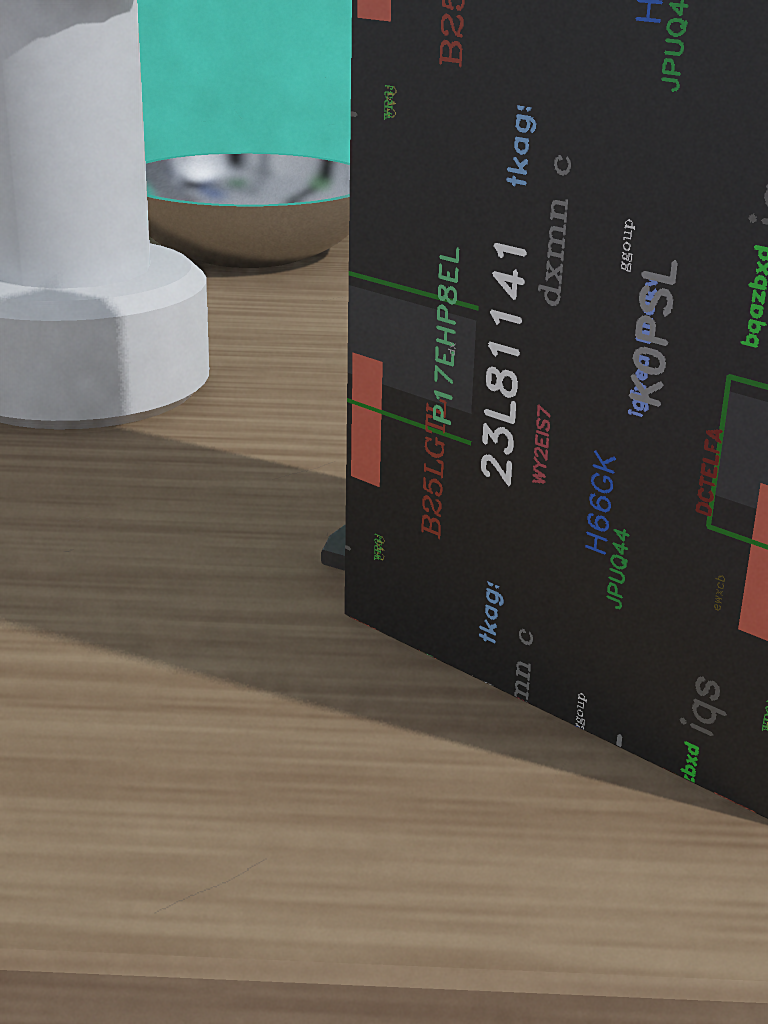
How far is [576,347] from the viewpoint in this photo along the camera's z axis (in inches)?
8.44

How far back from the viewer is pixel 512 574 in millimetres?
238

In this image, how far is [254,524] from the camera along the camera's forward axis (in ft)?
1.021

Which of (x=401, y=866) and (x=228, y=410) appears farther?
(x=228, y=410)

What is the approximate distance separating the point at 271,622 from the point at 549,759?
0.221ft

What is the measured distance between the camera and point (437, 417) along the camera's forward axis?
23.9 centimetres

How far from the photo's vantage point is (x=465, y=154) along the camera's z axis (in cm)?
21.8

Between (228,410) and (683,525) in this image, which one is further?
(228,410)

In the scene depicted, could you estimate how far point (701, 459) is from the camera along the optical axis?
0.205 m

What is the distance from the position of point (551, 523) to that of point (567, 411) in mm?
20

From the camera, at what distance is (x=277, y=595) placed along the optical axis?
0.281m

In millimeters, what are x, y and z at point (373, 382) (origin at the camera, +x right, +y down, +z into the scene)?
(-2, -23, 247)

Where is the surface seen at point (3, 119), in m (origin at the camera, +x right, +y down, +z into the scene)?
(-0.095, -0.098, 0.340)

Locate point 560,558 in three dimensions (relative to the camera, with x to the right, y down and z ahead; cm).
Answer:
(3.0, 0.8, 23.0)

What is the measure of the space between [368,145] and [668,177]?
0.192ft

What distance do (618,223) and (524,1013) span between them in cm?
11.4

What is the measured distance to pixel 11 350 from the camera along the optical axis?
34.8 centimetres

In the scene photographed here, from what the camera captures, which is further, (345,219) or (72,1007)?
(345,219)

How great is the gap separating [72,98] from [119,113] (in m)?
0.013

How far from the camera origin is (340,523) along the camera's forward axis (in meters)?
0.313

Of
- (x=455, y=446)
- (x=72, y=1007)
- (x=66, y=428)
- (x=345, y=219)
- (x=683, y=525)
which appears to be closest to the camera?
(x=72, y=1007)

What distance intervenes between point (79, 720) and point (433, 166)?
0.112 meters

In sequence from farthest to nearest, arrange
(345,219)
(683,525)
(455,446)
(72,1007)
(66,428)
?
(345,219)
(66,428)
(455,446)
(683,525)
(72,1007)
